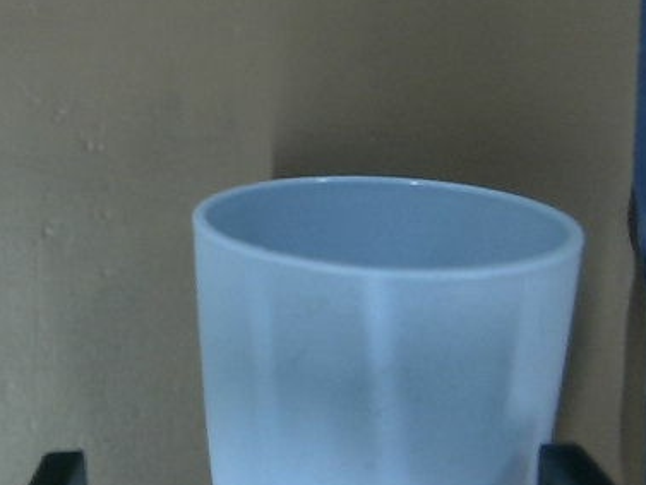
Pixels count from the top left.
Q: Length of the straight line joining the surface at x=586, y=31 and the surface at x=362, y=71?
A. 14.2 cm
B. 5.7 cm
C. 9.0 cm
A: B. 5.7 cm
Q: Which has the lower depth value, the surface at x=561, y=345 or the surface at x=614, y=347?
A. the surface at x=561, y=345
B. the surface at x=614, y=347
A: A. the surface at x=561, y=345
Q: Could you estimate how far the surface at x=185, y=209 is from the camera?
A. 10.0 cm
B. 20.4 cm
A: B. 20.4 cm
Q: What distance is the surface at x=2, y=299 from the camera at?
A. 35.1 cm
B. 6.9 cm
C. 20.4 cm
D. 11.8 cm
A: C. 20.4 cm
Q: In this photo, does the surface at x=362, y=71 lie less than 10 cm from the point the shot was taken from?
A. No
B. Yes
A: A. No
